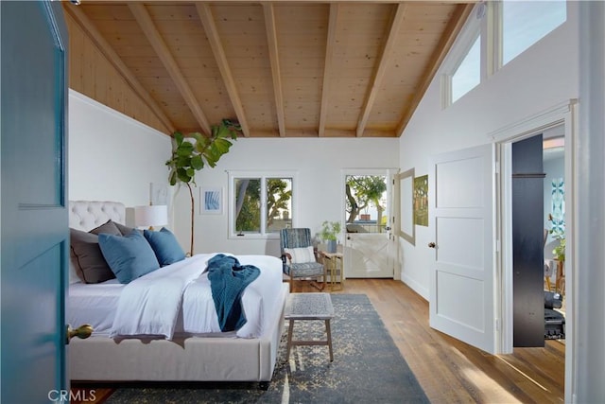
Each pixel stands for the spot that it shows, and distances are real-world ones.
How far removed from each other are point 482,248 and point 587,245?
2.86 m

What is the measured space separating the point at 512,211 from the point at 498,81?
3.99 feet

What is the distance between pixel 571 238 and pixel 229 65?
410cm

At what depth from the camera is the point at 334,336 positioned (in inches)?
135

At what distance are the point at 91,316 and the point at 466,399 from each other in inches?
109

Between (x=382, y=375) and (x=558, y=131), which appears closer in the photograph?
(x=382, y=375)

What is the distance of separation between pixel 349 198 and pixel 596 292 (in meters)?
5.67

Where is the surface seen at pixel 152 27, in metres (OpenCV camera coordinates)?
(-1.66, -1.92, 3.68)

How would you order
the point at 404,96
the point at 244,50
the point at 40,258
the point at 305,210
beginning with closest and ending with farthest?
the point at 40,258 < the point at 244,50 < the point at 404,96 < the point at 305,210

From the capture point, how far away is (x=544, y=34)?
2.50 m

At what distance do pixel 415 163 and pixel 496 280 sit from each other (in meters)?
2.53

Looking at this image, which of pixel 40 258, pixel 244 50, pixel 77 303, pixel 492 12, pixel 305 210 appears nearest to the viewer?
pixel 40 258

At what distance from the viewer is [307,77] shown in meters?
4.73

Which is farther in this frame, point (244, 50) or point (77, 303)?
point (244, 50)

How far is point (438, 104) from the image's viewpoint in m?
4.38

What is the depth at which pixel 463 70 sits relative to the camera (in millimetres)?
3877

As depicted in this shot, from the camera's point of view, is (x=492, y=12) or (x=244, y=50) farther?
(x=244, y=50)

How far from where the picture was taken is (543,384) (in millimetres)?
2545

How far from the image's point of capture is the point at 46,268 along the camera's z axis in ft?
2.64

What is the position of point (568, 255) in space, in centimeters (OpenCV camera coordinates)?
(174, 35, 217)

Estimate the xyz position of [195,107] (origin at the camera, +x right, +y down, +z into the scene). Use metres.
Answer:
(-1.64, -1.45, 5.11)

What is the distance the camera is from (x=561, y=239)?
4.56 m

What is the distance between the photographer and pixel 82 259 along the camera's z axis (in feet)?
8.86
